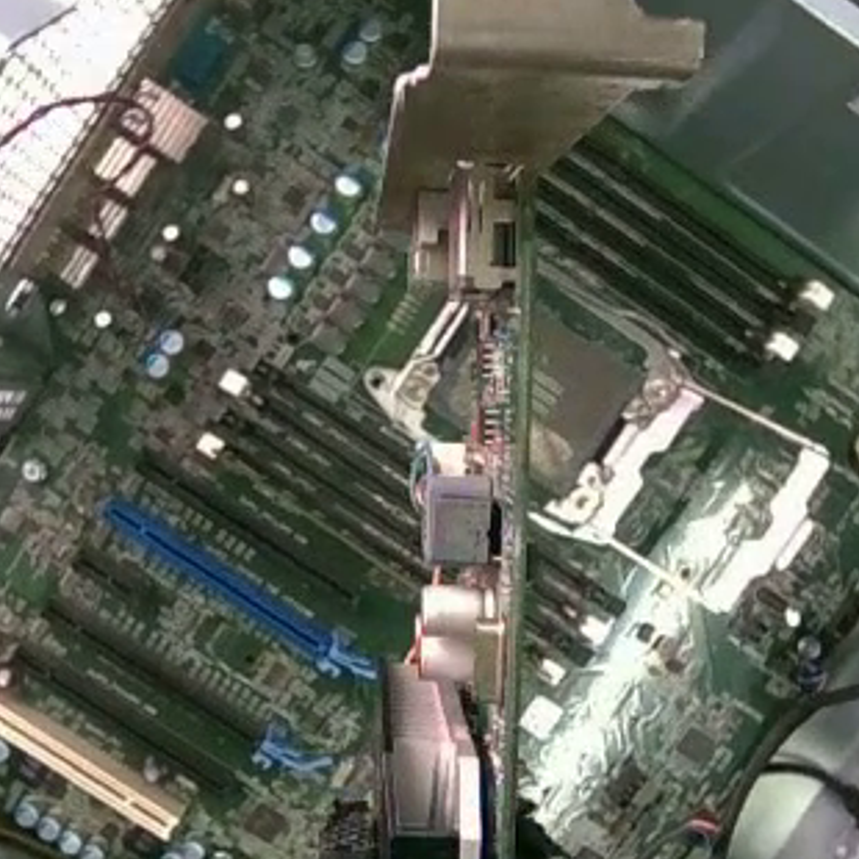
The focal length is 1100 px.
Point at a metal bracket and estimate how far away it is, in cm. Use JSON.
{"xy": [544, 42], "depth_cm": 9.4}
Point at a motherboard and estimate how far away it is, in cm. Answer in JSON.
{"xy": [156, 619], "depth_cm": 38.6}
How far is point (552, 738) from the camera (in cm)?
39.0
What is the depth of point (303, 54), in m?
0.37
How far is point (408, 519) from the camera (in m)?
0.38
